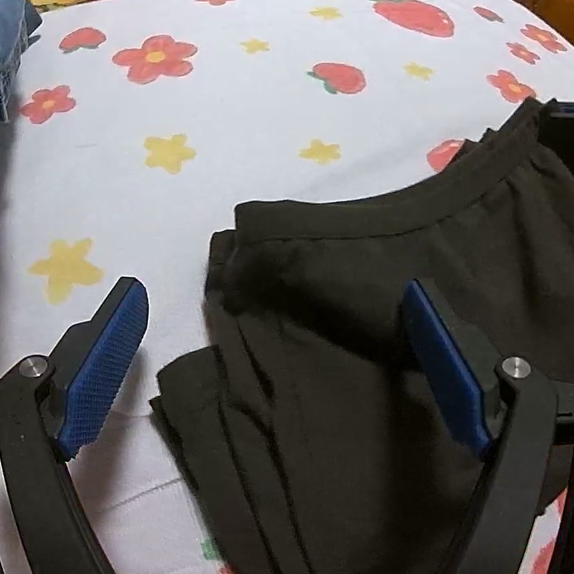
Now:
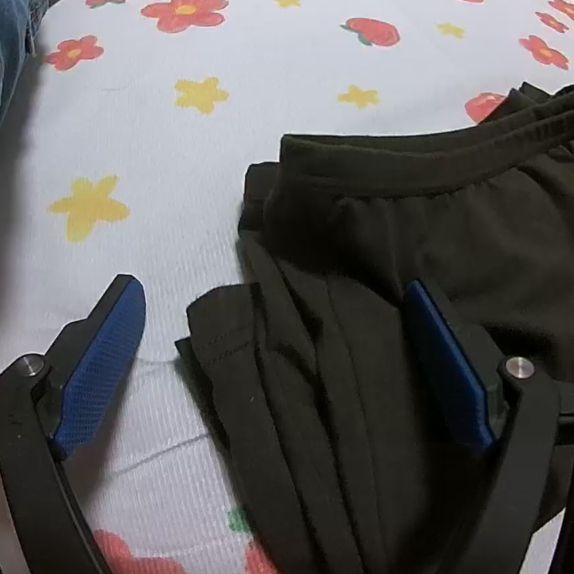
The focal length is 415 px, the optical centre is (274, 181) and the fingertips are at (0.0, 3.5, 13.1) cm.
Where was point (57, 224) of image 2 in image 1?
[39, 285]
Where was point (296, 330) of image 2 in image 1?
[252, 388]
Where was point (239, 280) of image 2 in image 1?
[203, 341]
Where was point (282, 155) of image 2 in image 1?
[242, 219]
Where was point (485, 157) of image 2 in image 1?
[443, 198]
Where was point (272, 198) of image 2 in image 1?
[233, 259]
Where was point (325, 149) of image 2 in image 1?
[283, 210]
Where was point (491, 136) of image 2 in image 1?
[450, 178]
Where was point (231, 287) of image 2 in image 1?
[195, 352]
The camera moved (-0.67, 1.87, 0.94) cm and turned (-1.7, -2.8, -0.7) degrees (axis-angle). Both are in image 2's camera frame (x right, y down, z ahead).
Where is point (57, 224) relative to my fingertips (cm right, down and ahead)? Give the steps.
Match in image 1: (39, 285)
Lens distortion: too large to triangulate
Depth: about 12.7 cm
Right of the camera: about -7.4 cm
Down from the camera: about 1.5 cm
Offset = (right, down, depth) - fingertips = (-7.4, 1.5, 12.7) - (0.0, 3.5, 13.1) = (-7.4, -2.0, -0.4) cm
Would closing now pinch that exact spot? no
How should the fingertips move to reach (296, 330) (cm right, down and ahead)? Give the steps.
Match in image 1: (252, 388)
Lens distortion: too large to triangulate
Depth: about 10.2 cm
Right of the camera: about 0.6 cm
Down from the camera: about 3.8 cm
Offset = (right, down, depth) - fingertips = (0.6, 3.8, 10.2) - (0.0, 3.5, 13.1) = (0.6, 0.3, -2.9) cm
Would closing now pinch that exact spot? maybe
